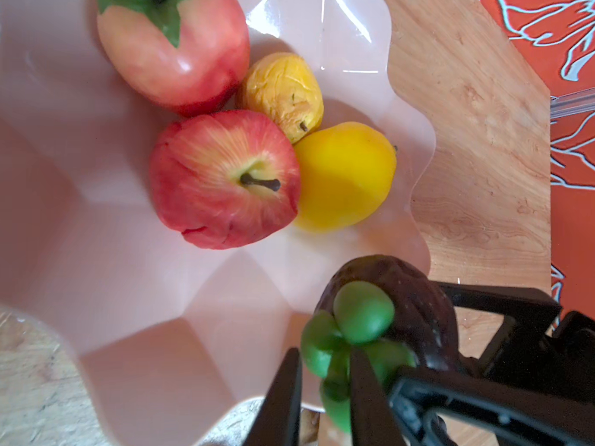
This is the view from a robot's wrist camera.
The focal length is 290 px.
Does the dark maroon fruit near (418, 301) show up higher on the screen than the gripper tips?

yes

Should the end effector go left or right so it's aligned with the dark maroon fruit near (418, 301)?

right

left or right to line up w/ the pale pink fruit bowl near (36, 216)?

left

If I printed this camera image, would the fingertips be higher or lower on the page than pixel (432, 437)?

higher

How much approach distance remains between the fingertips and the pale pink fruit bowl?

about 2.8 centimetres

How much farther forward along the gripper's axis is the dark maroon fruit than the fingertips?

about 1.9 centimetres

